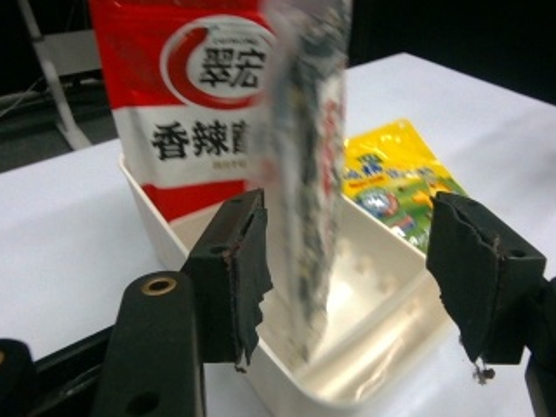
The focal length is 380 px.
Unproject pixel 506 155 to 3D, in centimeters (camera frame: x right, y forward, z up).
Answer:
(29.8, 46.3, 6.9)

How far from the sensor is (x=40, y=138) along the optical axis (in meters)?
1.649

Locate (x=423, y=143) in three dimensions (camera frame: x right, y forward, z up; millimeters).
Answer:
(173, 434, 78)

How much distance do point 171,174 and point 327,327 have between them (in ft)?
0.524

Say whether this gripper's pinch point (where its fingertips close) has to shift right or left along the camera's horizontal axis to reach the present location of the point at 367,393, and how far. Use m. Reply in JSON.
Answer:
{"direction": "right", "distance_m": 0.032}

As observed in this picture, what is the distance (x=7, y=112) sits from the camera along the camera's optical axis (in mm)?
1779

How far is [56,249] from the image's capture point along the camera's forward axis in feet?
1.079

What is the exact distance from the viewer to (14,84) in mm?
1802

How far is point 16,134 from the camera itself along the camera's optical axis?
1655 mm

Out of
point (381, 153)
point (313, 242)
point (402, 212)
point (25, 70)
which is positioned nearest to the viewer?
point (313, 242)

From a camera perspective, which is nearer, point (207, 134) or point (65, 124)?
point (207, 134)

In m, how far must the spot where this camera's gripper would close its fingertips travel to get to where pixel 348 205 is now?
0.197

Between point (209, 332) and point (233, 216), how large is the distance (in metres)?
0.028

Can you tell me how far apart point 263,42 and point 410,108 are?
370 millimetres

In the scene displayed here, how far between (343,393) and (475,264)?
18.2cm

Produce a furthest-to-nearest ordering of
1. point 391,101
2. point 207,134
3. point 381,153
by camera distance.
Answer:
point 391,101, point 381,153, point 207,134

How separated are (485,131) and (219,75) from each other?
0.422 meters

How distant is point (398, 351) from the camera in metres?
0.250

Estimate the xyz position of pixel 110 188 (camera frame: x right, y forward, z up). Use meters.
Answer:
(-0.166, 0.391, 0.020)

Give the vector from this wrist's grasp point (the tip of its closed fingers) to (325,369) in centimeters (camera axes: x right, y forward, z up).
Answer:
(0.9, 12.6, -9.6)

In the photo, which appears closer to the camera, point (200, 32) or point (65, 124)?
point (200, 32)

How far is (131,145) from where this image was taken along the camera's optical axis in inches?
10.58

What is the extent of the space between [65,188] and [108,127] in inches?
58.57

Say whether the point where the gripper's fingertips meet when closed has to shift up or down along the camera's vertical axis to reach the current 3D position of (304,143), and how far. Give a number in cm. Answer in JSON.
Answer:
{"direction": "up", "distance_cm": 3.0}

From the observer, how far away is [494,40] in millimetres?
1015

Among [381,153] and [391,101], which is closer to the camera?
[381,153]

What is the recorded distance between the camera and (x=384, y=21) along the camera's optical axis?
1410 mm
